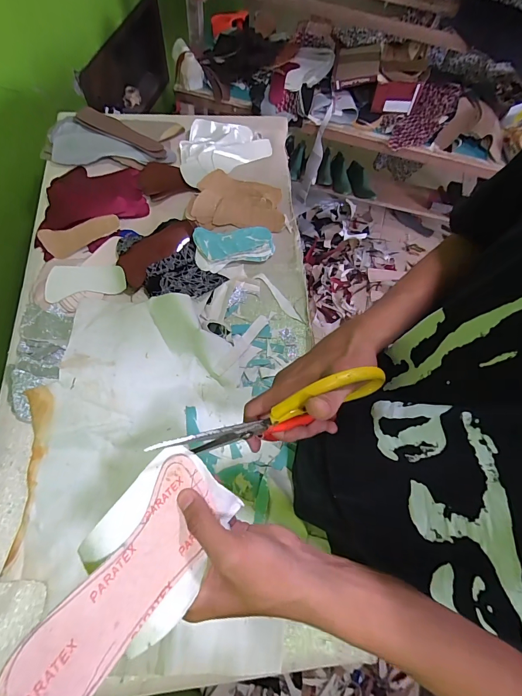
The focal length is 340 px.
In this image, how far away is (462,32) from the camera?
92.2 cm

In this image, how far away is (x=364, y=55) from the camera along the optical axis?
3.520 ft

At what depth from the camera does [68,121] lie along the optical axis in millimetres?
792

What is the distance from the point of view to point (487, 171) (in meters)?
1.160

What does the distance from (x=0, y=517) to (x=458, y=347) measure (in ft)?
2.293

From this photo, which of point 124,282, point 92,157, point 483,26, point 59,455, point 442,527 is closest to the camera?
point 442,527

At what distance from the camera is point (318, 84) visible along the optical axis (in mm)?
1067

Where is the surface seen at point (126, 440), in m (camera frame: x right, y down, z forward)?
(-0.238, 0.160, 0.610)

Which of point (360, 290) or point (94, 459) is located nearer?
point (94, 459)

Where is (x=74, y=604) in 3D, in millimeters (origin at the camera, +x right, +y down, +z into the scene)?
(-121, 165, 231)

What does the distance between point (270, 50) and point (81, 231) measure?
91.1 centimetres

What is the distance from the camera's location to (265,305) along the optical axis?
29.46 inches

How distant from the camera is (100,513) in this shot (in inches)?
23.11

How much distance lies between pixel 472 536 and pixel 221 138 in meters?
0.920

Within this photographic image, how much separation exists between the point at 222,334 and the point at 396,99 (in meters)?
1.016

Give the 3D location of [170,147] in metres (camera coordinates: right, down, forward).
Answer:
(-0.239, -0.527, 0.859)

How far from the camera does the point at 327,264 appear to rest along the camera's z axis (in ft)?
5.497

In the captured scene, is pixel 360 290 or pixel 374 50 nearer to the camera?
pixel 374 50

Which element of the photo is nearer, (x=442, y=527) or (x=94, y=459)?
(x=442, y=527)

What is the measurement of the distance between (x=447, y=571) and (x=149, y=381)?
52.9 cm

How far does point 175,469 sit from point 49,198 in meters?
0.763

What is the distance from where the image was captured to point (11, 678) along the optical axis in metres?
0.196

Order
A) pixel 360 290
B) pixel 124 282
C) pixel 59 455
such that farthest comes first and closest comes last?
pixel 360 290, pixel 124 282, pixel 59 455
